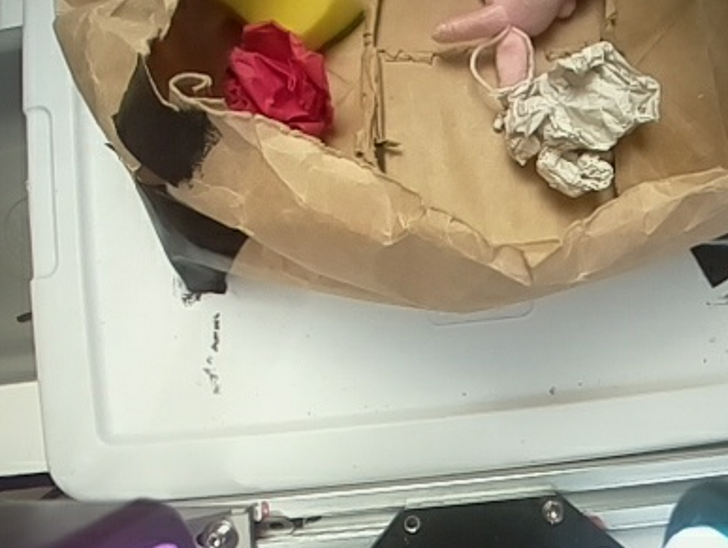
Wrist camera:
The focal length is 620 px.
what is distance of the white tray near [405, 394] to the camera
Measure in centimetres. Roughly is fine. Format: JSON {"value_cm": 28}
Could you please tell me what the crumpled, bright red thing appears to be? A crumpled piece of paper
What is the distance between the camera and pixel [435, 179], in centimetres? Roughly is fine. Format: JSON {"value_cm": 28}
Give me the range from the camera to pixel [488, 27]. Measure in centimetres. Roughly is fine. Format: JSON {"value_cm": 26}
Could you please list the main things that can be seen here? In view are a brown paper bag with black patches, a crumpled red item, a crumpled off-white item, part of a pink object, part of a yellow object, a white plastic surface and some metal and black hardware.
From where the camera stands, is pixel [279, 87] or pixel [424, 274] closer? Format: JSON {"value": "pixel [424, 274]"}
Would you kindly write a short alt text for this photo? An open brown paper bag with a few colourful items inside rests on a white plastic surface.
